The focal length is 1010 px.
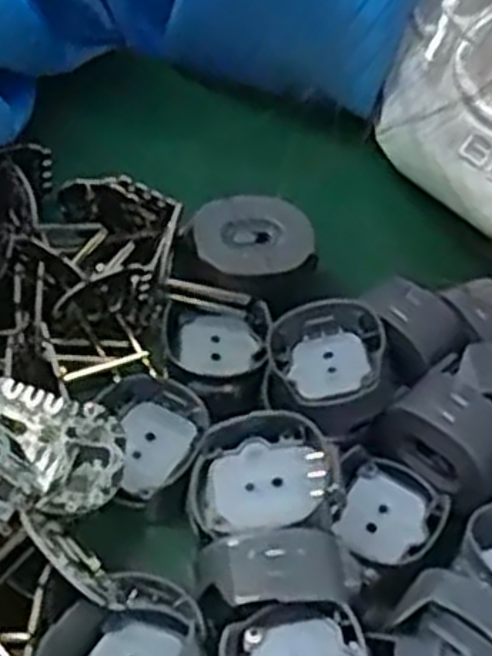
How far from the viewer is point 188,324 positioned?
235mm

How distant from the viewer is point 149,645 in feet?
0.56

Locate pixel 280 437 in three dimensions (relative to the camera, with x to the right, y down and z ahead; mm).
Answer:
(7, 21, 199)

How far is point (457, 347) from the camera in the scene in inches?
8.58

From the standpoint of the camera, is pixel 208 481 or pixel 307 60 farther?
pixel 307 60

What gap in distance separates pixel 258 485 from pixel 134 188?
8.2cm

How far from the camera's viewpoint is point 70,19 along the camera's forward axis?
0.29 metres

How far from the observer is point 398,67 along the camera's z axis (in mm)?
254

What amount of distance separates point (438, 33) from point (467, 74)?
12 millimetres

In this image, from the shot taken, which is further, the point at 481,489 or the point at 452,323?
the point at 452,323

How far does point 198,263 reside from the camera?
0.23 metres

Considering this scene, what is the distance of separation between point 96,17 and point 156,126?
0.04m

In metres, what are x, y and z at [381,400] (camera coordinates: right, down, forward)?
(0.028, 0.015, 0.209)

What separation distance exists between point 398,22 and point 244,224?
0.06 meters

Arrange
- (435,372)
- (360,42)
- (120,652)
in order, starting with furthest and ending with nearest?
(360,42) > (435,372) > (120,652)

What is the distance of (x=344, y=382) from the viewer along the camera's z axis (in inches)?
8.25

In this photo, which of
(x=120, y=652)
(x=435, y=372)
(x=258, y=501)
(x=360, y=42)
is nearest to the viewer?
(x=120, y=652)

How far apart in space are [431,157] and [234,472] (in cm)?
10.4

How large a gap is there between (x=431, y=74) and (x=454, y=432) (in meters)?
0.09

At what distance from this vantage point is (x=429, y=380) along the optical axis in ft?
0.70

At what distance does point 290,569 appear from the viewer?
0.18 m

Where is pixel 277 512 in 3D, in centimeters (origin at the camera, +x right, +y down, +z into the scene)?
(0.6, 3.5, 19.0)

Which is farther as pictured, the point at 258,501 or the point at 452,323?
the point at 452,323
